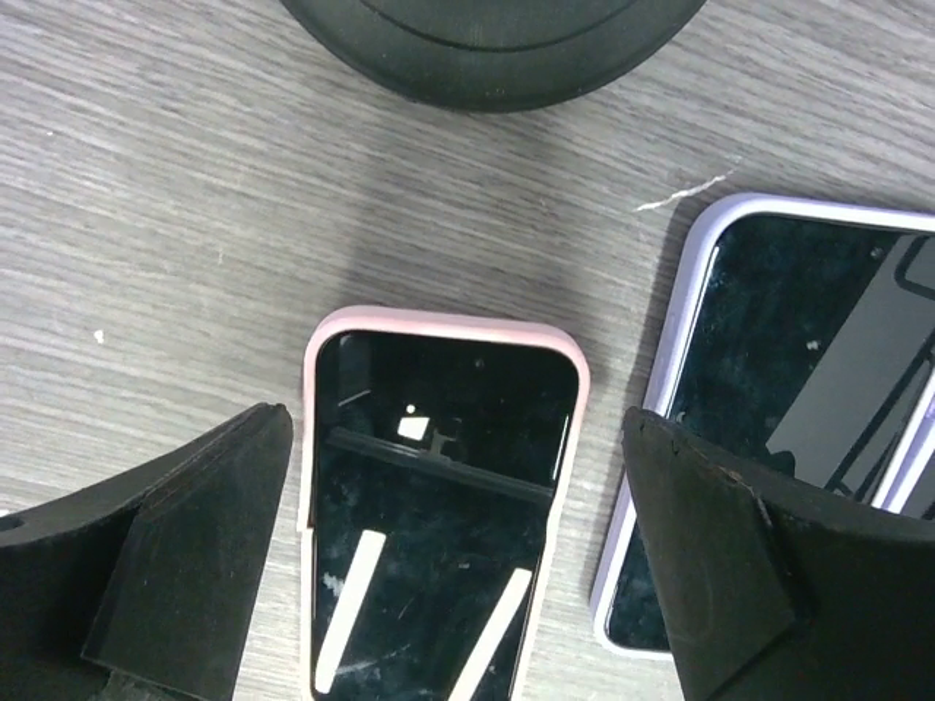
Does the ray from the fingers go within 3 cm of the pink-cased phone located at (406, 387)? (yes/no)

yes

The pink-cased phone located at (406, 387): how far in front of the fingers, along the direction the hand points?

Roughly 1.0 cm.

